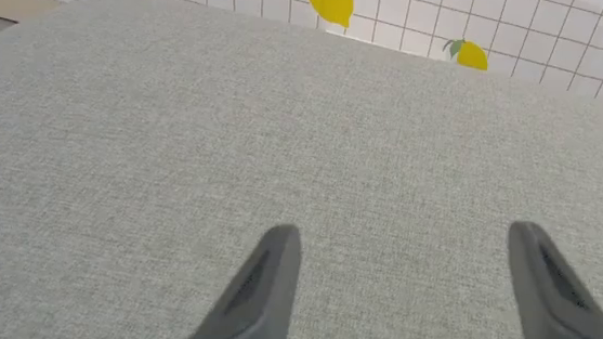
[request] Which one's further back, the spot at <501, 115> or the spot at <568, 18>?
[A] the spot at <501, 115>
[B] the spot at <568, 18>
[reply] [B] the spot at <568, 18>
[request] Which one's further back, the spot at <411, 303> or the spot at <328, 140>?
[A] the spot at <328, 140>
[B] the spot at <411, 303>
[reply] [A] the spot at <328, 140>
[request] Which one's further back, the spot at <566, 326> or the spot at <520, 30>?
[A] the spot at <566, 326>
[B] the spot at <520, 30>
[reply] [B] the spot at <520, 30>
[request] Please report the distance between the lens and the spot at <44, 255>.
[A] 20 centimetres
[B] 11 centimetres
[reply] [A] 20 centimetres
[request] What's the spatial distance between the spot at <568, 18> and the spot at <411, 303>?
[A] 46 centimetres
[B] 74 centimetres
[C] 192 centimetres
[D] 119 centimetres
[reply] [B] 74 centimetres
